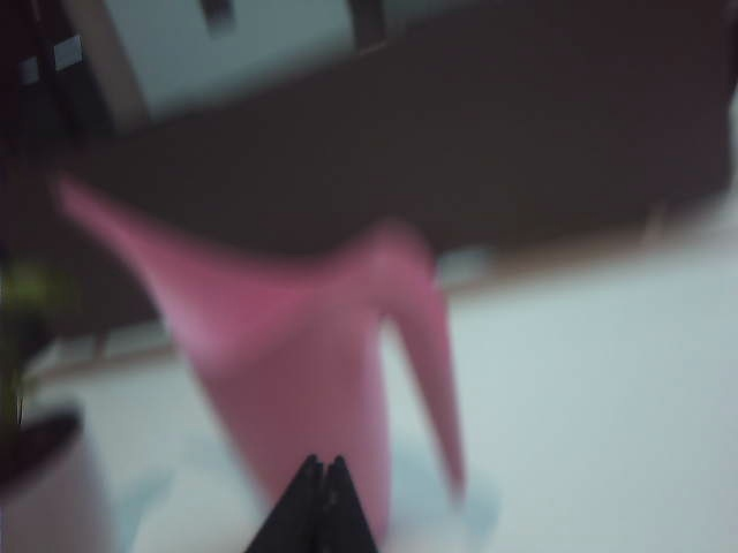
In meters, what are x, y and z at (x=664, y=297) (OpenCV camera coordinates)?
(0.326, 0.026, 0.594)

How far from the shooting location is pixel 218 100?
2.521ft

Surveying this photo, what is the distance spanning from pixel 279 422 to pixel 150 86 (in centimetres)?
240.6

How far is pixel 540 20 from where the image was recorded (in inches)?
26.03

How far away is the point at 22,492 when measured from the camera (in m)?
0.401

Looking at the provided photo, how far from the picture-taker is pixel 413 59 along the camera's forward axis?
2.310 ft

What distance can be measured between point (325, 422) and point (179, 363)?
0.632 meters

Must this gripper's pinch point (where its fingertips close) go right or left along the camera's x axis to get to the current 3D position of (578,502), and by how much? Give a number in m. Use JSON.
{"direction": "right", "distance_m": 0.158}

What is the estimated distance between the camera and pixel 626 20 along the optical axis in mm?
647

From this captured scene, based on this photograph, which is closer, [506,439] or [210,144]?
[506,439]

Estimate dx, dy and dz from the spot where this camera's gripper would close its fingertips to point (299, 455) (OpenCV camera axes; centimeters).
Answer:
(-3.8, 7.4, 22.8)

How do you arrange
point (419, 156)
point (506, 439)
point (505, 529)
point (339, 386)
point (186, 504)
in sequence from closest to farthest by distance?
point (339, 386) → point (505, 529) → point (506, 439) → point (186, 504) → point (419, 156)

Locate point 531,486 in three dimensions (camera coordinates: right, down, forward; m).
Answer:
(0.122, 0.166, 0.413)

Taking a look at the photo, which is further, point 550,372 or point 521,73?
point 521,73

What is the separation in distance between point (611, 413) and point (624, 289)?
0.752 feet

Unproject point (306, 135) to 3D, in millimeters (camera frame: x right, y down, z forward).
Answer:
(-102, -205, 772)

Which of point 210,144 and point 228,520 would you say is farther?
point 210,144

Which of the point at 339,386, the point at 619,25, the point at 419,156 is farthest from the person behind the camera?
the point at 419,156

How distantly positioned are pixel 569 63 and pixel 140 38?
84.48 inches

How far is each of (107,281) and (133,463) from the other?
43.5 centimetres

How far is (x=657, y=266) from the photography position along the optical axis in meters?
0.667

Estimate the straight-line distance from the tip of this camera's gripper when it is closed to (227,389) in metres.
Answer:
0.222

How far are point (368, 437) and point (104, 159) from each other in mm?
714

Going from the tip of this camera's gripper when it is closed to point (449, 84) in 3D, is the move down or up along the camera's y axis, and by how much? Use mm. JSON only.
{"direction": "up", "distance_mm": 295}

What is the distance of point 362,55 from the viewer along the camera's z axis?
2.332 feet

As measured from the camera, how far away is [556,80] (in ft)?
2.269

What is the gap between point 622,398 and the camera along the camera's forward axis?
1.545 ft
